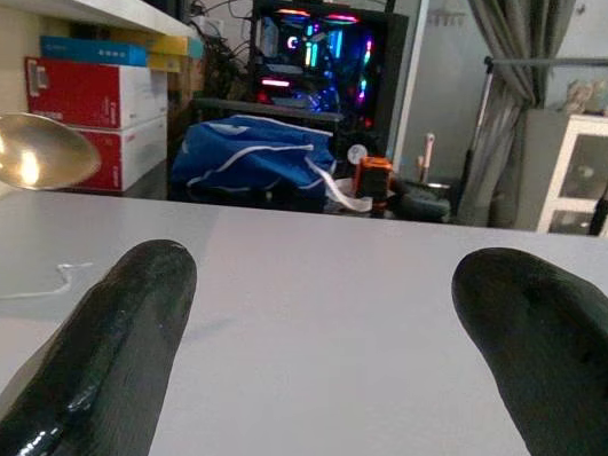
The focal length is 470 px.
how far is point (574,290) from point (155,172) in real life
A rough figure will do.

~96 centimeters

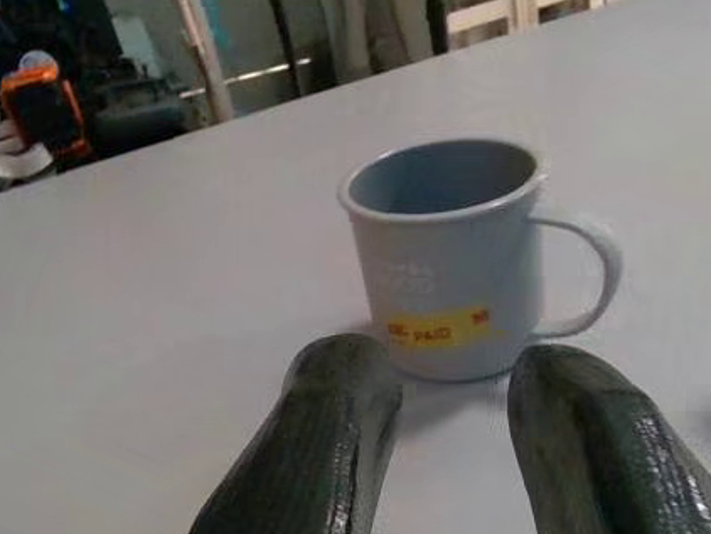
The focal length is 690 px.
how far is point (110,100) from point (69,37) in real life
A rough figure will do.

~26 centimeters

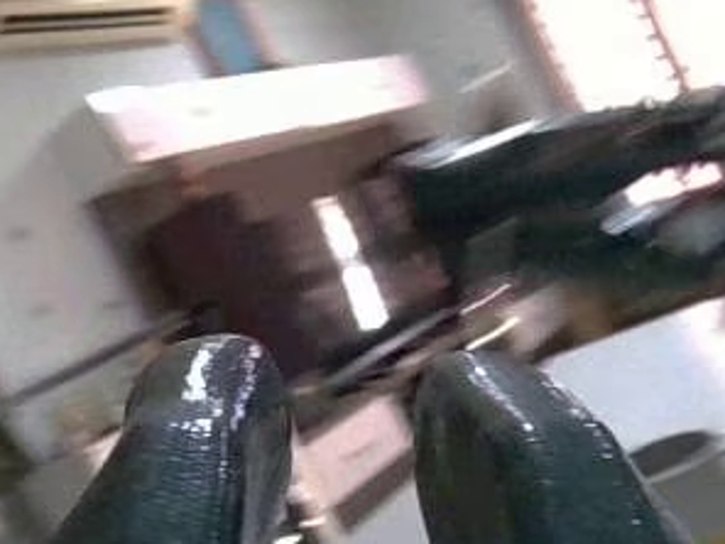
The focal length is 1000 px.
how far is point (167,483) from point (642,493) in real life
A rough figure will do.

~3 centimeters

